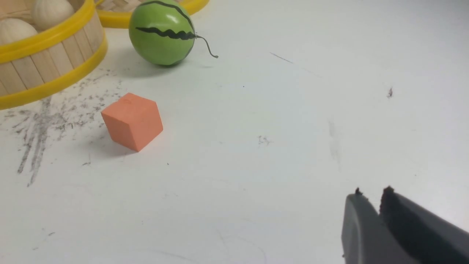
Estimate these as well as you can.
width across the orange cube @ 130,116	2.1 inches.
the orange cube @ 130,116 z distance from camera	11.6 inches.
